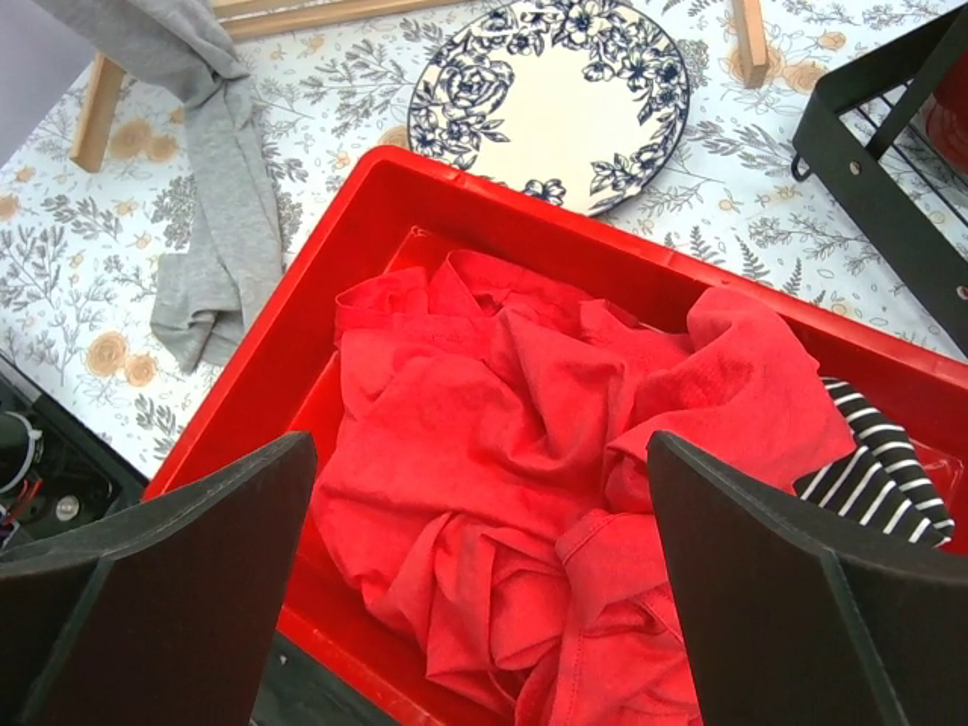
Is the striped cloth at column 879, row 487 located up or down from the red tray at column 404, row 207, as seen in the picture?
Down
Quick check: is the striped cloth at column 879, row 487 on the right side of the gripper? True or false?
True
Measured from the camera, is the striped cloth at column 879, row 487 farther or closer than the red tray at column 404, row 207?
Closer
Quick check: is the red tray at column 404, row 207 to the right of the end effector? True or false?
False
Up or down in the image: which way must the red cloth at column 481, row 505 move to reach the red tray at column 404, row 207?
Up
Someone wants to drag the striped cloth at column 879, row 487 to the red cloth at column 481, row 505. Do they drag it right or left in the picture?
Left
